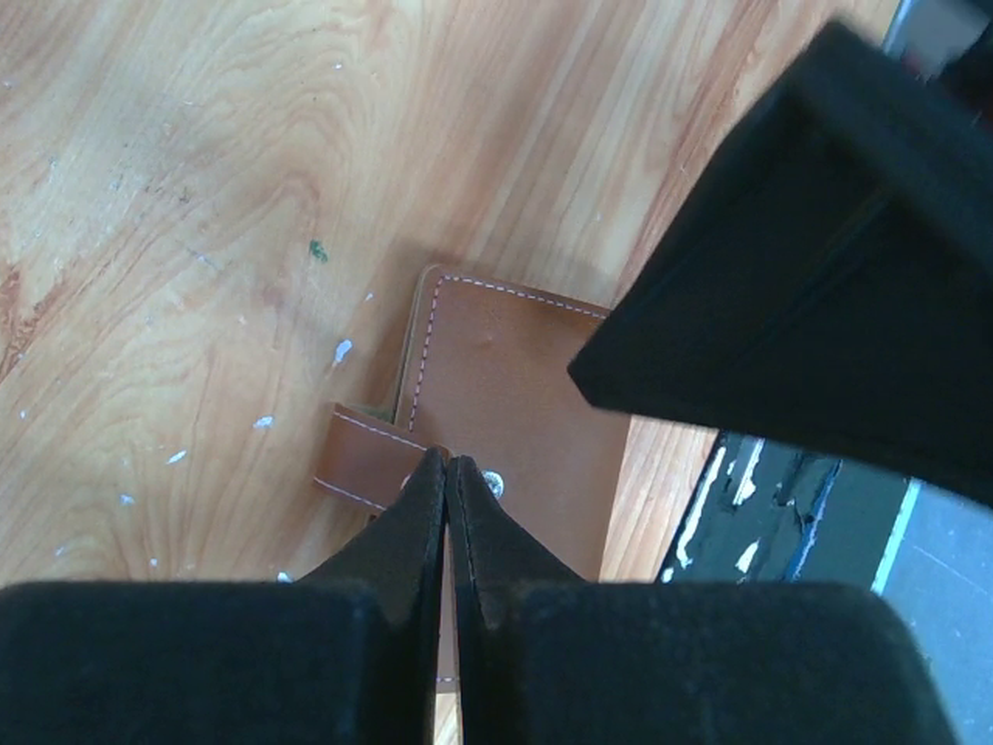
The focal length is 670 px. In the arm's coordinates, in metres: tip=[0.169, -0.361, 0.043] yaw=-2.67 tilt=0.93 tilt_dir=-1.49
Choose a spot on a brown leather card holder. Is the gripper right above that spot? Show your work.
Brown leather card holder: at (489, 402)
Going straight down, the gripper lands at: (407, 447)
Gap right in the picture ≈ 0.023 m
Gap up in the picture ≈ 0.012 m
Picture right, in the arm's axes = (cos(yaw), sin(yaw)) = (cos(-2.67), sin(-2.67)) = (-0.891, -0.454)
Picture up, in the arm's axes = (-sin(yaw), cos(yaw)) = (0.454, -0.891)
Move = gap right × picture right + gap up × picture up = 0.023 × (-0.891, -0.454) + 0.012 × (0.454, -0.891) = (-0.015, -0.021) m
Goal = tip + move = (0.169, -0.361) + (-0.015, -0.021) = (0.154, -0.382) m
Length of the move = √((-0.015)² + (-0.021)²) = 0.026 m
Lined up (within 0.02 m)? 0.026 ≥ 0.02, so no
